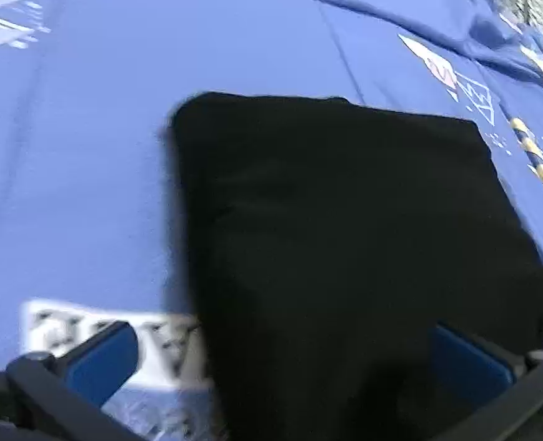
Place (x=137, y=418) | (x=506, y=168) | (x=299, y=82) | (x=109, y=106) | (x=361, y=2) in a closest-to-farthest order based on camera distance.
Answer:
(x=137, y=418)
(x=109, y=106)
(x=299, y=82)
(x=506, y=168)
(x=361, y=2)

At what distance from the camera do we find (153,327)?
19.3 cm

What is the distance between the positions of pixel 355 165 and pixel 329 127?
0.079 feet

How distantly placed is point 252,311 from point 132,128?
0.140 meters

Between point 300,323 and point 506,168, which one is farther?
point 506,168

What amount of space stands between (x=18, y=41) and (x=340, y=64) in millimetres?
274

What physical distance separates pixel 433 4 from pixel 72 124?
1.678ft

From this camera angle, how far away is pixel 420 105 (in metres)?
0.422

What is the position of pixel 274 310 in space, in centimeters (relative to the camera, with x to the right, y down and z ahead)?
(0.1, 3.2, 16.5)

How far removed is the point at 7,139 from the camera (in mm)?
205

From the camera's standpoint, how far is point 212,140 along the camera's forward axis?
0.718 feet

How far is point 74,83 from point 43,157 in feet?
0.200

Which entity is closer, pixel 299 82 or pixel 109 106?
pixel 109 106

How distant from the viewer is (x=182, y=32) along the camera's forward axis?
32.6 centimetres

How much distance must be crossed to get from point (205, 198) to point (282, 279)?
0.053 m

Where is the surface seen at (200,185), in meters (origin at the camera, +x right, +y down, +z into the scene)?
(-0.032, -0.016, 0.209)

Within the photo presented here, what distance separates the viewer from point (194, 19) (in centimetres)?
34.4

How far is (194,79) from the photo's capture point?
30.0 cm

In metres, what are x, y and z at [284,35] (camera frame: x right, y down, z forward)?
(0.011, -0.165, 0.393)

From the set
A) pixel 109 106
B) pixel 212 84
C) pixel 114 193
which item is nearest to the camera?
pixel 114 193

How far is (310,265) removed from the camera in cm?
18.0

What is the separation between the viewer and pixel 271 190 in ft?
0.640
